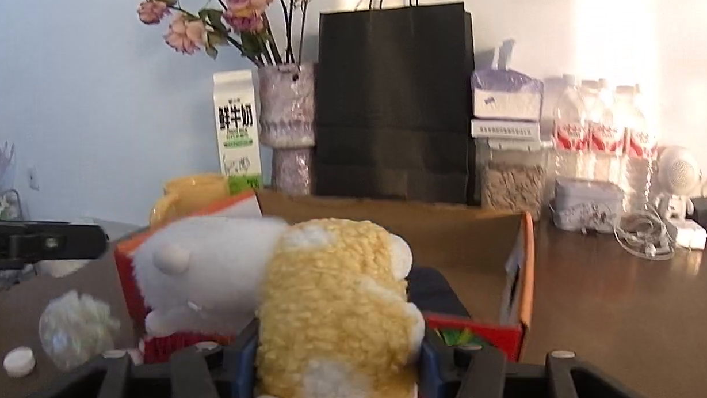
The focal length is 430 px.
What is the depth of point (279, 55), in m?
0.709
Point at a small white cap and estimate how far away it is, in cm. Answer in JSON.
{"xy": [19, 363], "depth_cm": 27.2}
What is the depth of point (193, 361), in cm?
8.7
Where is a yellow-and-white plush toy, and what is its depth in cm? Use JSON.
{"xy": [341, 332], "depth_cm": 11.0}
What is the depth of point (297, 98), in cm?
71.5
